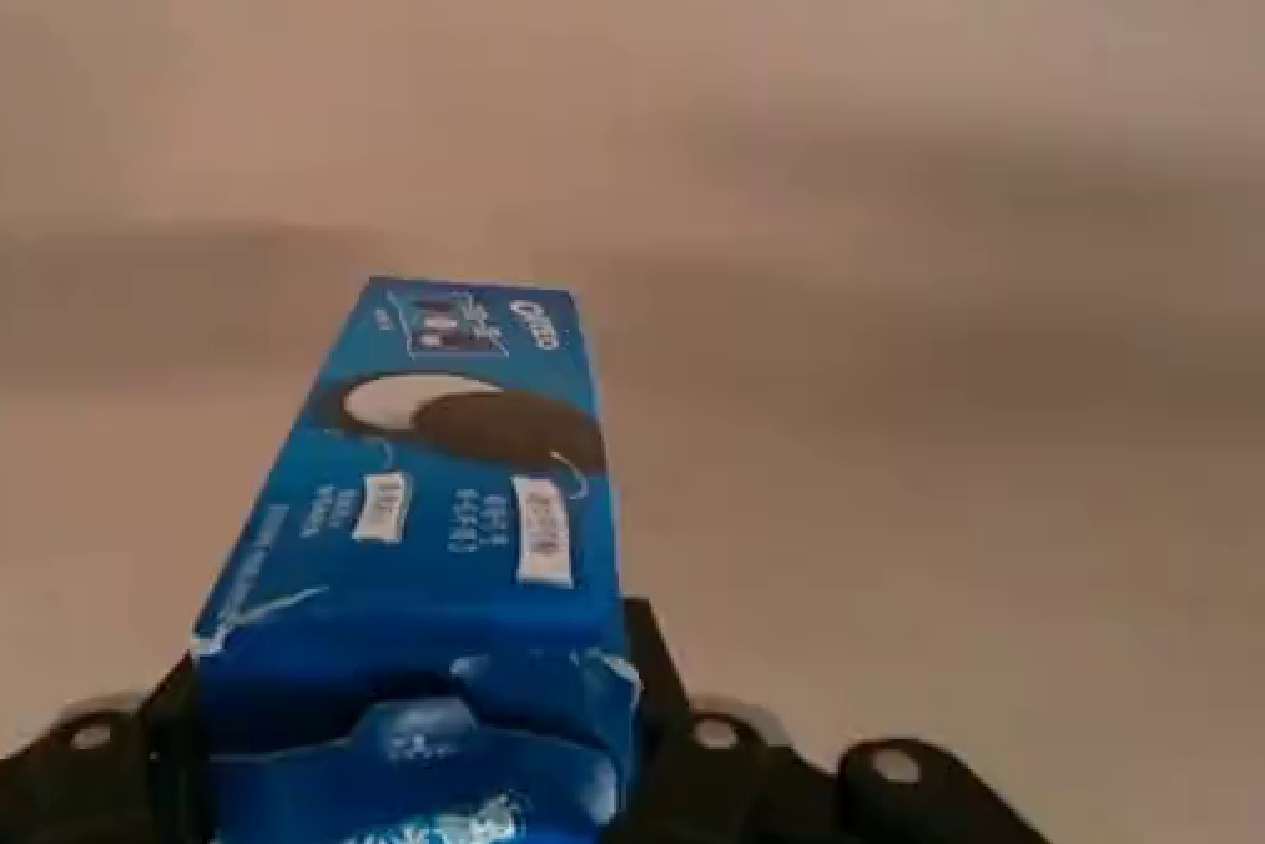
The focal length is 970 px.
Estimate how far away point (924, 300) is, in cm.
43.6
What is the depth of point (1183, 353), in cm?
45.4
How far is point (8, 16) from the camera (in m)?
0.37
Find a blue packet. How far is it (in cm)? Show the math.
Location: (420, 682)
Endpoints: (213, 593), (620, 593)
Size in pixels = 620 - 213 = 407 px
Physical size ≈ 4.9 cm
Distance = focal length · physical size / size in pixels = 970 · 4.9 / 407 = 11.7 cm
